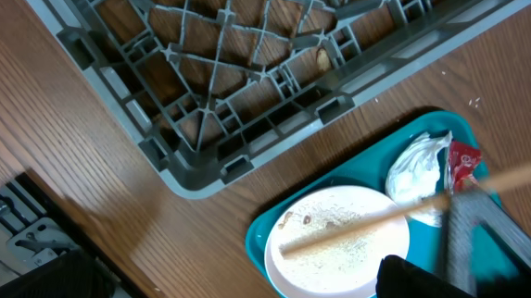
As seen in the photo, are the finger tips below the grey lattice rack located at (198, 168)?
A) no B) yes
B
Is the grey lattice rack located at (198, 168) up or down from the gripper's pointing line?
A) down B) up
A
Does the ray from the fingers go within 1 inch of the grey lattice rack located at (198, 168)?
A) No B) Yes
A
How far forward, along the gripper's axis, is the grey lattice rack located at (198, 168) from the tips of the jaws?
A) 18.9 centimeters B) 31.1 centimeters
A
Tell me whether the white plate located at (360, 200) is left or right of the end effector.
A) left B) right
B
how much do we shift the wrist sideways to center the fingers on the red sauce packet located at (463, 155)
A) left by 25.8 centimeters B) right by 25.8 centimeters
B
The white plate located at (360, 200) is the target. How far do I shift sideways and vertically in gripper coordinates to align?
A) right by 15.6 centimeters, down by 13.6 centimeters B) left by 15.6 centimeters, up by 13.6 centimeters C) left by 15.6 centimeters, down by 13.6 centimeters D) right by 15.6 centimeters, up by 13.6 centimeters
A
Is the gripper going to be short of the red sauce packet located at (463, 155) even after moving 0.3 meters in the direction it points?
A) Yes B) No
B
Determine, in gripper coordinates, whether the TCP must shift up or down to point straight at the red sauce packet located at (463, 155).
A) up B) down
B
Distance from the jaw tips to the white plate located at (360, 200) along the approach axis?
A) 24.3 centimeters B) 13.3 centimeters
A
